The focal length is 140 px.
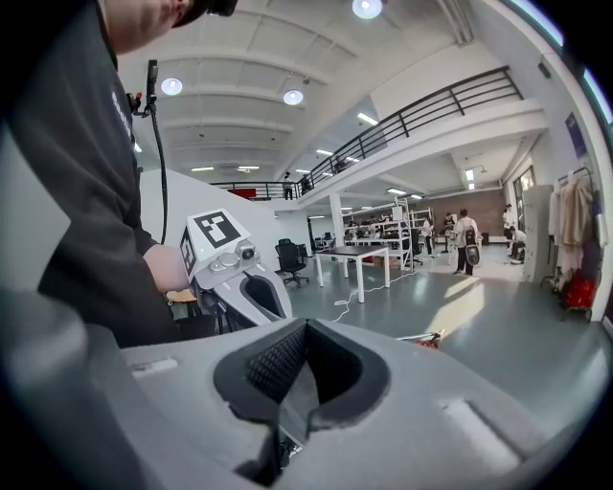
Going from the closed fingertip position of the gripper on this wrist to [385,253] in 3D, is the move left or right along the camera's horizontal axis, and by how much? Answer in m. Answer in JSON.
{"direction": "right", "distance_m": 1.240}

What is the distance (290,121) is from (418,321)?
7.30 meters

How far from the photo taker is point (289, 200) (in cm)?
591.4

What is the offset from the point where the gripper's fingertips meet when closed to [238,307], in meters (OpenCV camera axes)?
(-0.076, 0.020, 0.046)

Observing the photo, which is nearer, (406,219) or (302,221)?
(406,219)

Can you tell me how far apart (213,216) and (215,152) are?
8.10 metres

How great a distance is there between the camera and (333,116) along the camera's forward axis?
139.81 inches

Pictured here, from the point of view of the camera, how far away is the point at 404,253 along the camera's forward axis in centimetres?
299.1

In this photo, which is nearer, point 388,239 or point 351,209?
point 388,239

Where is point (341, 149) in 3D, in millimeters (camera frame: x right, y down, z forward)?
(956, -2819, 3701)

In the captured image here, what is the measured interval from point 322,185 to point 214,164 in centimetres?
592.2

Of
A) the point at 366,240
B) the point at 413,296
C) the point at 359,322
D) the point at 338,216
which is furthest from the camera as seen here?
the point at 338,216

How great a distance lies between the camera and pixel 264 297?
0.21 metres

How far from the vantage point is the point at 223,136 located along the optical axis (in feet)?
15.42

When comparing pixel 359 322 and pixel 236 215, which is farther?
pixel 236 215

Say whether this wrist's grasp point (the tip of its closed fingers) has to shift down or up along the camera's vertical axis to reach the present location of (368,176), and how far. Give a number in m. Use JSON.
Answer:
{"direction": "up", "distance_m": 1.721}

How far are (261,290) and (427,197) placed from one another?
24.317 feet

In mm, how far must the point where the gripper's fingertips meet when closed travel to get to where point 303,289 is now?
2845

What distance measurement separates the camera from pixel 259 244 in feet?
13.36

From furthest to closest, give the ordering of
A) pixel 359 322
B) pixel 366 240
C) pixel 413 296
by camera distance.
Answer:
1. pixel 366 240
2. pixel 413 296
3. pixel 359 322

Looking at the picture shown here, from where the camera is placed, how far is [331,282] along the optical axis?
295.2 cm

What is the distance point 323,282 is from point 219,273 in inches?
117.60

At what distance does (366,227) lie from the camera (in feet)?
11.54

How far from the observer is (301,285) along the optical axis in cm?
304.1

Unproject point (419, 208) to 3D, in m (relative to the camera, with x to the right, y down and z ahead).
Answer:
(4.950, -1.705, 5.439)

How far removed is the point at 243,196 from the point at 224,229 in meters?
5.80

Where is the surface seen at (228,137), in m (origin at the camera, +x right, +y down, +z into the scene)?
(-3.449, -4.682, 4.849)
